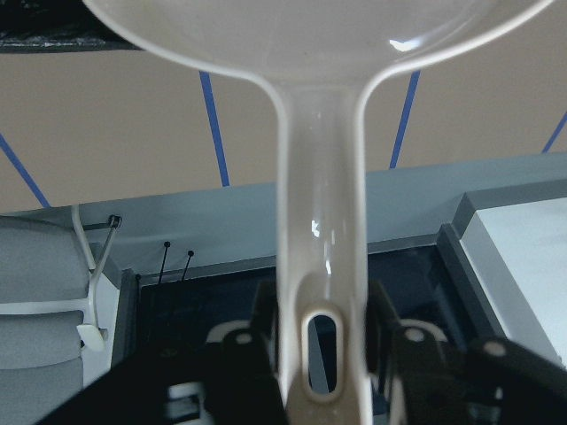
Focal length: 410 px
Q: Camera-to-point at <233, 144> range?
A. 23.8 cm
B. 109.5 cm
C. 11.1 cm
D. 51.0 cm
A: D
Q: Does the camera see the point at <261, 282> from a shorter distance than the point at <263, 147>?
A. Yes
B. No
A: A
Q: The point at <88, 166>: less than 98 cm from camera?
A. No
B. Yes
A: B
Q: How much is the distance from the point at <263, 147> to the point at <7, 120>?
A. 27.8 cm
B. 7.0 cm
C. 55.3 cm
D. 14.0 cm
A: A
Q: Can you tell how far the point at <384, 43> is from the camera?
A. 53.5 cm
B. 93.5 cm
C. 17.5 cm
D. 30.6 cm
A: C
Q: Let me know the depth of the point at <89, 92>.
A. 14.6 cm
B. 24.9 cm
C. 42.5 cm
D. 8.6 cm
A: C
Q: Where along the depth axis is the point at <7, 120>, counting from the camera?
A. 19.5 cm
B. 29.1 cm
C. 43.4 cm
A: C
